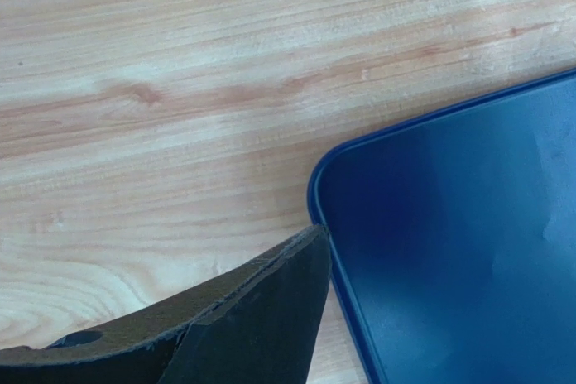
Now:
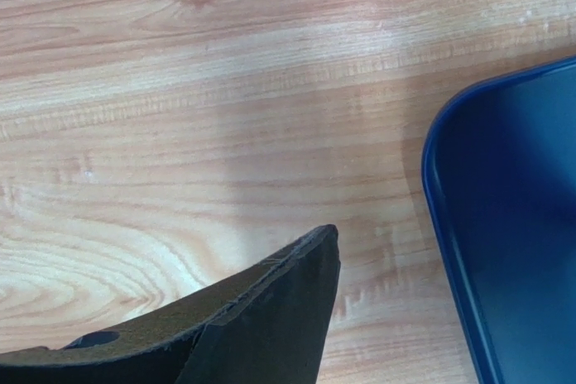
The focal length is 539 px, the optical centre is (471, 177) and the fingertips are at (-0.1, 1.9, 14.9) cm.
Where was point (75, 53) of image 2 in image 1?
[57, 138]
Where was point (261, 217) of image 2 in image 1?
[193, 248]
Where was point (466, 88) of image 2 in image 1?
[332, 148]
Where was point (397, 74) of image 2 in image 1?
[289, 142]
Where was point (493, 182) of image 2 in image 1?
[360, 210]
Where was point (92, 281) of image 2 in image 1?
[54, 310]
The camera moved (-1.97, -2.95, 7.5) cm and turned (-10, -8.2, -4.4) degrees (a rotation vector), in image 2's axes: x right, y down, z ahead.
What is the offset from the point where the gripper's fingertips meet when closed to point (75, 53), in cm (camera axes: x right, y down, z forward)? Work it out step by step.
In image 1: (57, 138)
Lens distortion: small
Without the rotation = (57, 138) rotated by (10, 8.2, 4.4) degrees = (165, 22)
Shift in x = 165 - 75 = 90 px
Pixels from centre = 165 - 471 = -306 px
Depth = (focal length · move right - pixels from centre · move ahead) / shift = (539 · (-1.97) - (-306) · 7.5) / 90 = (-1061.83 - (-2295)) / 90 = 1233.17 / 90 = 13.7 cm
Right of the camera ≈ -10.2 cm
Down from the camera ≈ -3.2 cm
From the fingertips = (right, down, depth) - fingertips = (-10.2, -3.2, 13.7) - (-0.1, 1.9, 14.9) = (-10.1, -5.1, -1.2) cm
Would the fingertips close on that exact spot? no
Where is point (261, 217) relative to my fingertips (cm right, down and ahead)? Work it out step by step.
In image 1: (193, 248)
Lens distortion: small
Without the rotation = (193, 248) rotated by (10, 8.2, 4.4) degrees = (285, 135)
Shift in y = 135 - 217 = -82 px
Pixels from centre = 135 - 177 = -42 px
Depth = (focal length · move down - pixels from centre · move ahead) / shift = (539 · (-2.95) - (-42) · 7.5) / (-82) = (-1590.05 - (-315)) / (-82) = -1275.05 / (-82) = 15.5 cm
Right of the camera = (x - centre x) · depth / focal length = (261 - 471) · 15.5 / 539 = -6.0 cm
Down from the camera = (y - centre y) · depth / focal length = (217 - 177) · 15.5 / 539 = 1.2 cm
From the fingertips = (right, down, depth) - fingertips = (-6.0, 1.2, 15.5) - (-0.1, 1.9, 14.9) = (-5.9, -0.7, 0.6) cm
Would the fingertips close on that exact spot? no
